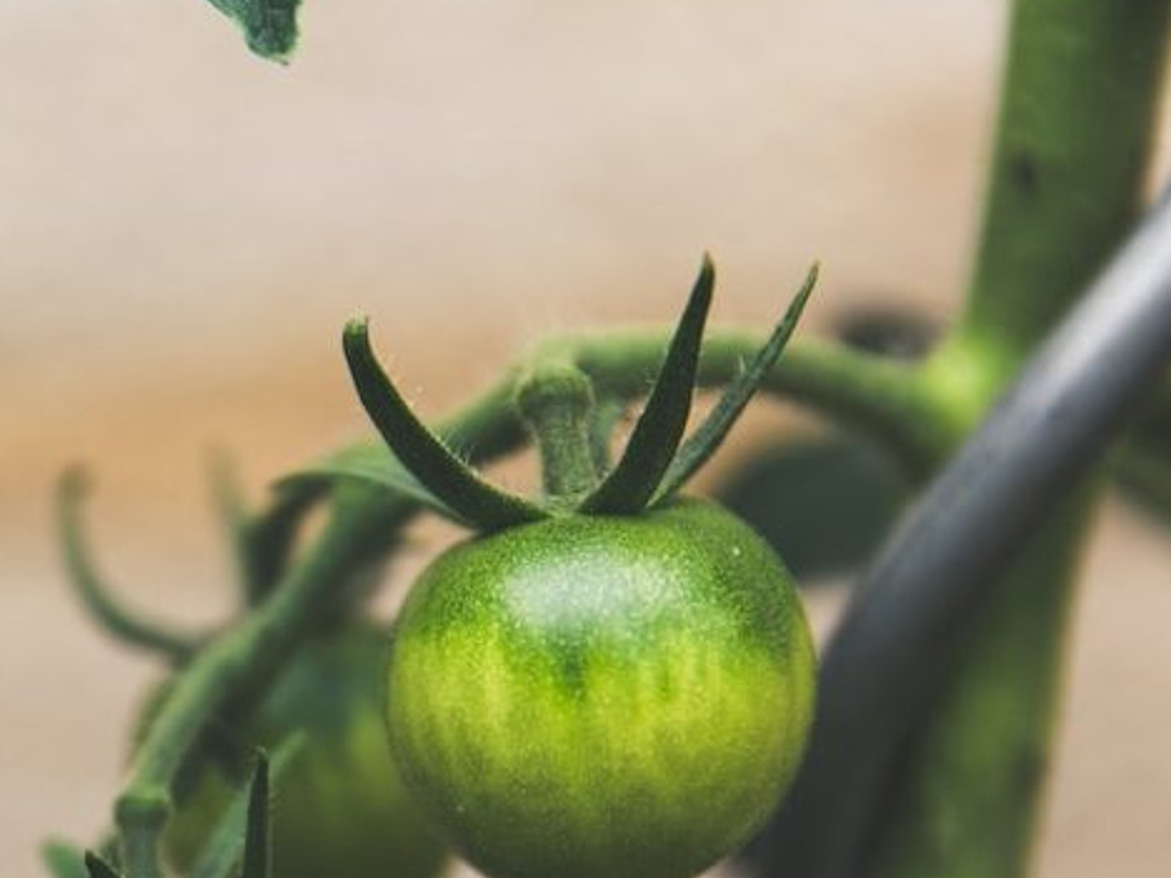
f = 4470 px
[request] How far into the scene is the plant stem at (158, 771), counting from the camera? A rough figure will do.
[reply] About 11 inches.
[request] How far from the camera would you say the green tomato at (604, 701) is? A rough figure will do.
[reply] 10 inches or so.
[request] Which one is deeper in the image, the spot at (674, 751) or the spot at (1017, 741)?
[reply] I'd go with the spot at (1017, 741).
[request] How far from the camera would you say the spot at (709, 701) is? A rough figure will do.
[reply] Depth: 10 inches.
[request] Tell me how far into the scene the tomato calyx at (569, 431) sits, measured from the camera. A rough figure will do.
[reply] About 11 inches.
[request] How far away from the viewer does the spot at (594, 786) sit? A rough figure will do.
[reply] 10 inches from the camera.
